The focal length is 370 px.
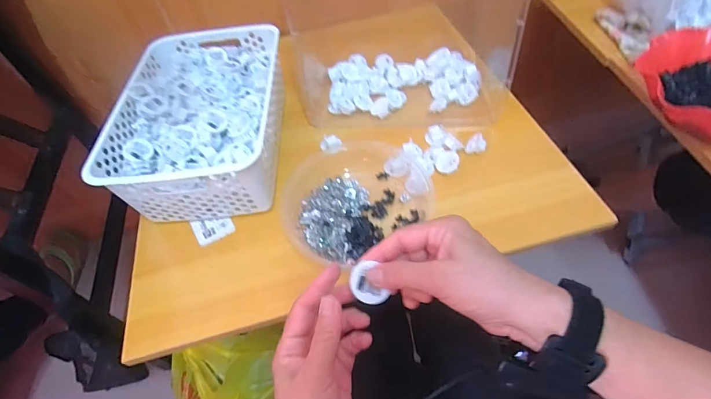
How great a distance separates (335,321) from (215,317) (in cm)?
24.0

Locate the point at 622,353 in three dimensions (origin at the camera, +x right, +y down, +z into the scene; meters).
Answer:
(0.162, 0.094, 0.224)

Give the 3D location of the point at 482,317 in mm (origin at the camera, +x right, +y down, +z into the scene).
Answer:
(86, 80, 249)

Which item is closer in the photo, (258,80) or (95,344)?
(258,80)

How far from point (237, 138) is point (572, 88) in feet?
3.037

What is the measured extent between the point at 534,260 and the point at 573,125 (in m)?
0.394

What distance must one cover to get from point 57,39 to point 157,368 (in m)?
0.712

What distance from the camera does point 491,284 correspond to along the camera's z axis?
0.243 meters

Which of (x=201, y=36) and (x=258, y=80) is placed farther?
(x=201, y=36)

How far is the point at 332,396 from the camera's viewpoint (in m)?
0.249

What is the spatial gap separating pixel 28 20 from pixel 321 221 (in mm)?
643

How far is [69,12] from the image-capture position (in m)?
0.697

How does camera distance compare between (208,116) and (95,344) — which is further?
(95,344)

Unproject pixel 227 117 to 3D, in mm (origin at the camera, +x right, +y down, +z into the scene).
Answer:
(-161, -103, 462)

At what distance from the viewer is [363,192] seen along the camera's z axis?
0.501m

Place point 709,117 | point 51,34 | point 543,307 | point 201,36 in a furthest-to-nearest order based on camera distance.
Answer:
point 51,34 > point 201,36 > point 709,117 > point 543,307

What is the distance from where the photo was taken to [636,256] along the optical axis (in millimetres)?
898

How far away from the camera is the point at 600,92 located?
91.5cm

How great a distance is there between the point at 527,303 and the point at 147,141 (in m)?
0.465

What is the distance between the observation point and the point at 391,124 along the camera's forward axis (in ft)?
1.900

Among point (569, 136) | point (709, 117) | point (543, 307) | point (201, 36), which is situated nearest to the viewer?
point (543, 307)

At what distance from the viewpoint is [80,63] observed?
76.1cm

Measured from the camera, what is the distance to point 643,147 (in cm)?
81.9
